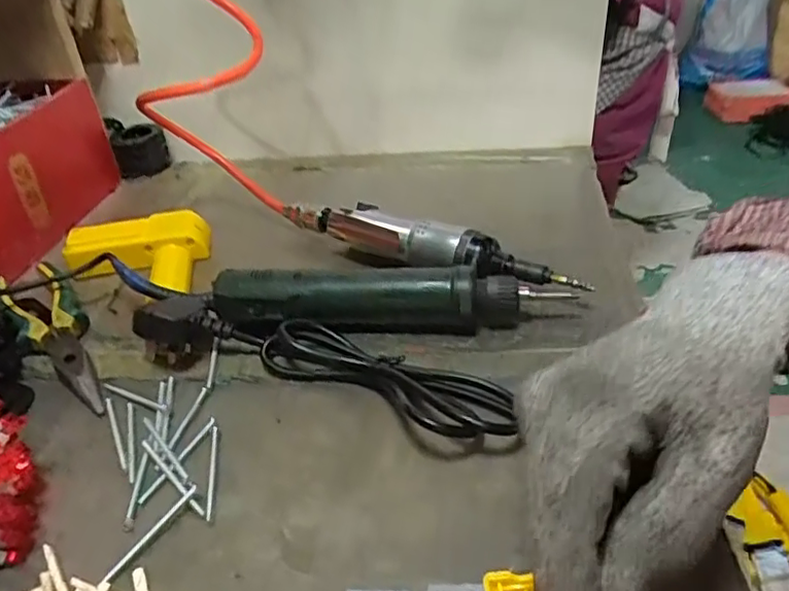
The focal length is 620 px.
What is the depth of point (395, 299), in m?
0.414
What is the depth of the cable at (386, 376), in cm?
37.9
